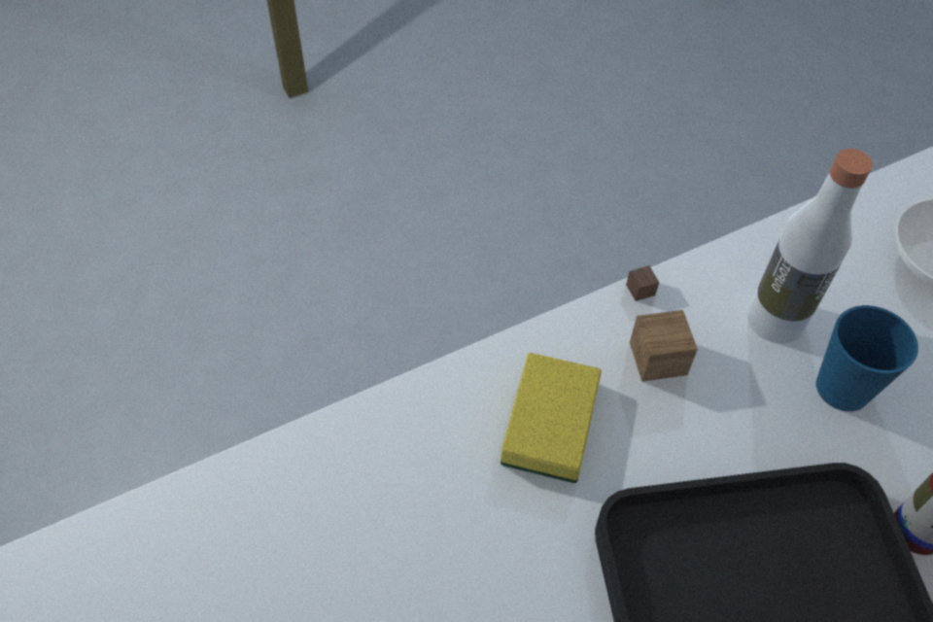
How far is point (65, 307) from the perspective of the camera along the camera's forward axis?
1790 mm

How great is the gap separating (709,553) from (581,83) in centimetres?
155.8

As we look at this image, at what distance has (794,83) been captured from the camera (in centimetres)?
219.8

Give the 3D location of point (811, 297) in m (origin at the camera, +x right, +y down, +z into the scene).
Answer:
(0.329, -0.013, 0.891)

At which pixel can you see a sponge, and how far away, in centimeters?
(551, 418), 86.7 centimeters

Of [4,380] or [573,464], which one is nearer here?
[573,464]

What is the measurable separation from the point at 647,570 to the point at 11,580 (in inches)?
21.54

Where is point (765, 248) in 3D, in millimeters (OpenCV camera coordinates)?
(329, -69, 1028)

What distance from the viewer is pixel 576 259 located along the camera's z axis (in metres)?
1.878

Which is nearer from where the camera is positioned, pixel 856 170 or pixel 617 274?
pixel 856 170

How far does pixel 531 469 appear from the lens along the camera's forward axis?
86.2cm

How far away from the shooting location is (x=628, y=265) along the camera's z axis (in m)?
1.870

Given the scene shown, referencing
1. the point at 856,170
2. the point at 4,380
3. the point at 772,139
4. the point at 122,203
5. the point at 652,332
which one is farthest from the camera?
the point at 772,139

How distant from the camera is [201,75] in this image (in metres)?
2.183

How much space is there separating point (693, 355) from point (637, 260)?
99.6cm

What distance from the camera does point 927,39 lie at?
7.542 feet

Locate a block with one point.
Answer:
[663, 345]

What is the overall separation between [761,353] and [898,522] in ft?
0.675

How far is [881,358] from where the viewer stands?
2.948 feet
